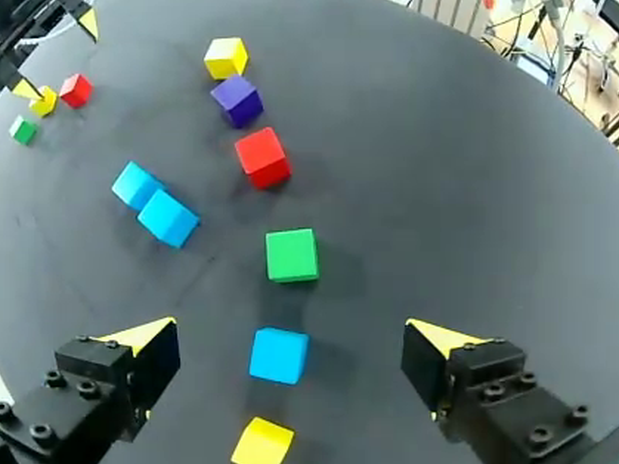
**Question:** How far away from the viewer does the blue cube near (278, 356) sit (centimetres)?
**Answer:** 17.5

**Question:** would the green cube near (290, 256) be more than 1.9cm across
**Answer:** yes

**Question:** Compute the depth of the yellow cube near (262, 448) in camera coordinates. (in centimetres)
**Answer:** 15.5

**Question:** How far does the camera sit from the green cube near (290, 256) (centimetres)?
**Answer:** 19.5

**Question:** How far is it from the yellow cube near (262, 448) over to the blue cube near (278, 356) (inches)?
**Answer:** 2.6

